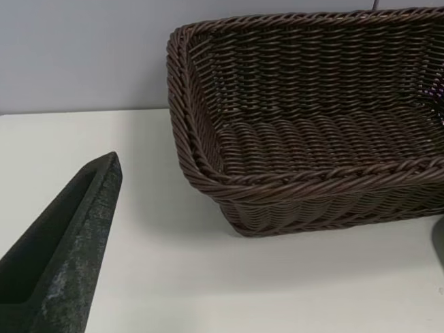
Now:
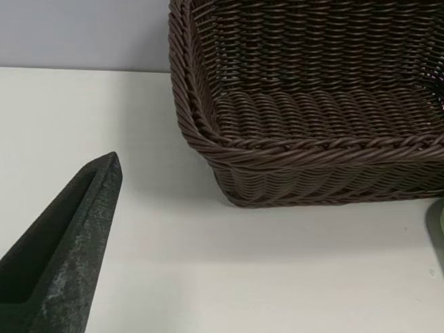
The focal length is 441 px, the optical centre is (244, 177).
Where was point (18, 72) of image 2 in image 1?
[29, 118]
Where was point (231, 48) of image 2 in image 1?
[230, 82]
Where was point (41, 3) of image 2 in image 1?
[47, 52]
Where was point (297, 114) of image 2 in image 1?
[299, 141]
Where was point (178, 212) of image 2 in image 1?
[187, 245]
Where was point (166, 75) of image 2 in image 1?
[168, 114]
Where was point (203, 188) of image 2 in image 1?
[209, 220]
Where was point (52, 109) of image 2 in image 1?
[62, 152]
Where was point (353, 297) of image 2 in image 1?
[363, 321]
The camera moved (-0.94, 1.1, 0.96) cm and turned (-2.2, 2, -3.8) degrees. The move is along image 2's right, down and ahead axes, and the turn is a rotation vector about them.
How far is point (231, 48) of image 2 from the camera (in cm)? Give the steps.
Same point in image 1: (230, 82)
Lens distortion: small
With the camera's turn undone = (230, 82) rotated by (2.2, -2, 3.8) degrees = (221, 63)
Shift in y = 63 - 48 = 15 px
Pixels from centre = 63 - 177 = -114 px
Depth = (focal length * move down - pixels from centre * move ahead) / shift = (441 * 1.1 - (-114) * 0.96) / 15 = (485.1 - (-109.44)) / 15 = 594.54 / 15 = 39.6 cm
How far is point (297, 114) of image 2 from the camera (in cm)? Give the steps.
Same point in image 1: (299, 141)
Lens distortion: small
With the camera's turn undone = (299, 141) rotated by (2.2, -2, 3.8) degrees = (286, 127)
Shift in y = 127 - 114 = 13 px
Pixels from centre = 127 - 177 = -50 px
Depth = (focal length * move down - pixels from centre * move ahead) / shift = (441 * 1.1 - (-50) * 0.96) / 13 = (485.1 - (-48)) / 13 = 533.1 / 13 = 41.0 cm
